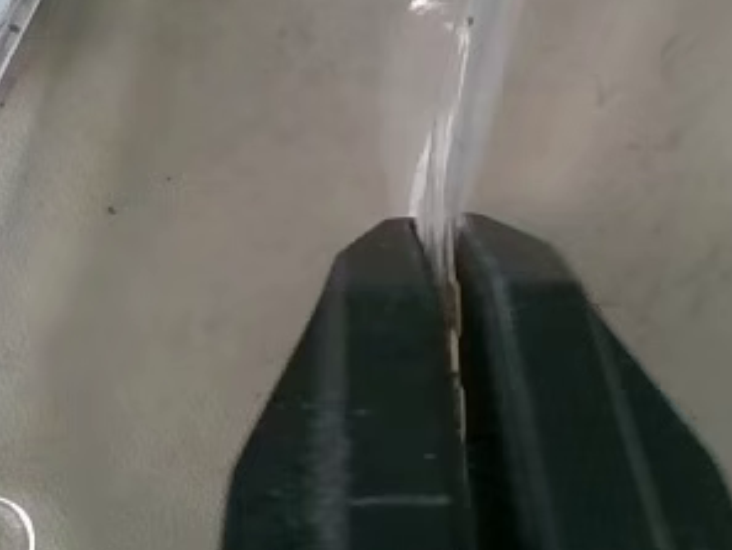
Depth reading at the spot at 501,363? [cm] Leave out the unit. 7.9
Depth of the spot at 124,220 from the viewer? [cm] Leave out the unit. 10.5
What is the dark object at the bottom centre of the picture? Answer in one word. Gripper
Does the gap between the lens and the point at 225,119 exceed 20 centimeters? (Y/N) N
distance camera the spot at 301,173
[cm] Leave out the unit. 10.6
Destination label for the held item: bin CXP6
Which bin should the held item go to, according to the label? Bin CXP6
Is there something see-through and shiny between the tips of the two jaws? Yes, a clear, shiny piece of material is between the tips.
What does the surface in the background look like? It is a plain greyish-beige surface with a few small dark specks.
